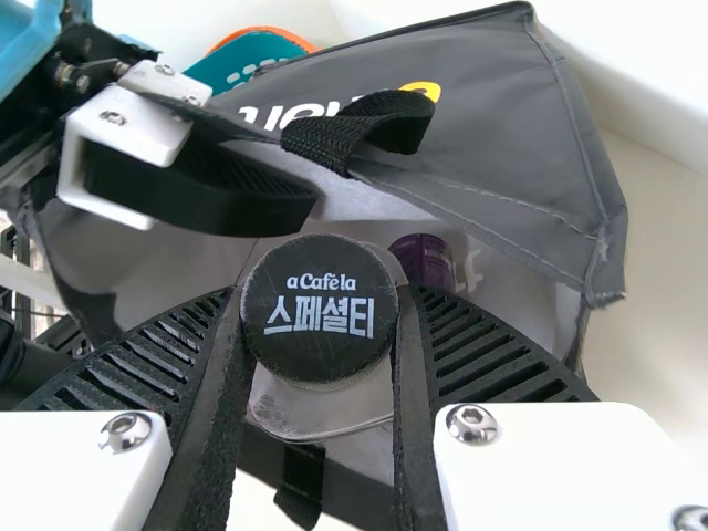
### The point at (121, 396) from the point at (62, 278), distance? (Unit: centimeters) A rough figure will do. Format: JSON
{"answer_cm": 15}

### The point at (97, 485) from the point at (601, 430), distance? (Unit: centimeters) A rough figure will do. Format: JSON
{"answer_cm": 7}

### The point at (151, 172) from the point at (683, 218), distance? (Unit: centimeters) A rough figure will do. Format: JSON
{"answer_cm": 39}

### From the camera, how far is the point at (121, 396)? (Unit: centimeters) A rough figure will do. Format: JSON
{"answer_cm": 8}

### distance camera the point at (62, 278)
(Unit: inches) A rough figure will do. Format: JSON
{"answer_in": 8}

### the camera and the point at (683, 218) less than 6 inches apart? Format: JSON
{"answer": false}

